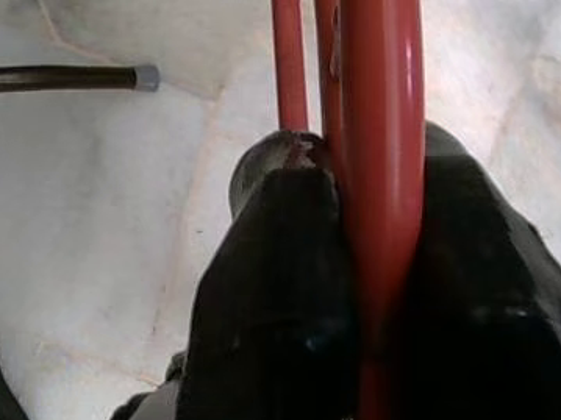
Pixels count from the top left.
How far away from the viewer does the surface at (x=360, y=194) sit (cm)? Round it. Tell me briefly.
Maybe 6cm.
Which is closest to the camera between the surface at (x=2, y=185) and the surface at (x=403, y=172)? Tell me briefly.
The surface at (x=403, y=172) is nearer.
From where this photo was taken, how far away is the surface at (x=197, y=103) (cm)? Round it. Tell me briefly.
Looks like 62cm.
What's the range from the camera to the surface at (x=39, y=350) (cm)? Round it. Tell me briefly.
63cm or so.
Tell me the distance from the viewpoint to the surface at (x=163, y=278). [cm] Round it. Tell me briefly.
It's 63cm away.
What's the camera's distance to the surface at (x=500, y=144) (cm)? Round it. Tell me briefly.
Around 62cm.
